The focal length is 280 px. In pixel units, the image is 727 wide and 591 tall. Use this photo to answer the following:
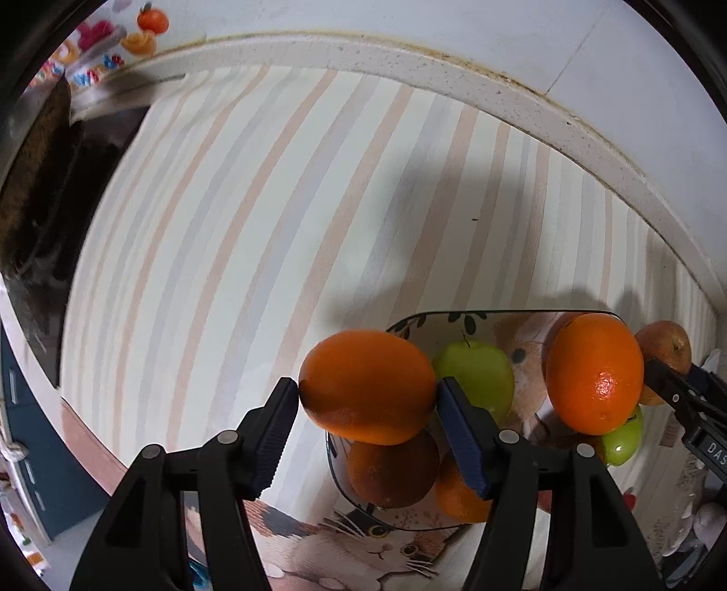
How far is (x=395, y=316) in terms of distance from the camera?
187mm

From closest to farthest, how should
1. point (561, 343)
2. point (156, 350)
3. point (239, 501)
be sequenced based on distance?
point (239, 501)
point (561, 343)
point (156, 350)

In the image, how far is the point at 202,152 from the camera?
0.650 feet

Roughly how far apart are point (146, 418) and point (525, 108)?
445 millimetres

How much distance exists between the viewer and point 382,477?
4.83 inches

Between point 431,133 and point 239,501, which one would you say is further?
point 431,133

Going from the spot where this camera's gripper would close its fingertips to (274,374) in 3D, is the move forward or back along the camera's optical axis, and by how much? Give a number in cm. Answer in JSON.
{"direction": "forward", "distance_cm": 5.4}

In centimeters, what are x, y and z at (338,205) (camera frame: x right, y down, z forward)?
(-2.0, -7.5, 19.3)

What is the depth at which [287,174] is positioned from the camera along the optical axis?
0.641ft

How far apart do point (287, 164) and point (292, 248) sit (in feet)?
0.239

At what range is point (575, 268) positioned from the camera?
0.620 feet

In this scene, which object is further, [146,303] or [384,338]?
[146,303]

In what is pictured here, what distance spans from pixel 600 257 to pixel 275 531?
38.3 cm

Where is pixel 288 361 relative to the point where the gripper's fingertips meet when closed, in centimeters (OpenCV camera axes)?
(-5.3, 0.2, 5.5)

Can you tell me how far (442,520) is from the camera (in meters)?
0.151

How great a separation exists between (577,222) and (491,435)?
229mm

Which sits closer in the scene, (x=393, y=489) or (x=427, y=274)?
(x=393, y=489)

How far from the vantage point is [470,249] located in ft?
0.624

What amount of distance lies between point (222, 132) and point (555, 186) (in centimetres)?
31.4

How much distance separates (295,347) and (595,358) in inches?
7.51

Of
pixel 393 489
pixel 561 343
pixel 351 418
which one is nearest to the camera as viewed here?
pixel 351 418

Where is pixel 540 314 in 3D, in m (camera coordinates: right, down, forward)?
(0.116, 0.004, 0.159)

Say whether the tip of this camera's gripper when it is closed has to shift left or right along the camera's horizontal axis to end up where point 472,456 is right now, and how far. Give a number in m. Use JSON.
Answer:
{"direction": "right", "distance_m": 0.032}

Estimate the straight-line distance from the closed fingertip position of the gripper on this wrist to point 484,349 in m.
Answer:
0.065

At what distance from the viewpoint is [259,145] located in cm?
19.8

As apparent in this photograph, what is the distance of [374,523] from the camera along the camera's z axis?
6.88 inches

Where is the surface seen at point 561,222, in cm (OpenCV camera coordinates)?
(17.2, -7.5, 19.2)
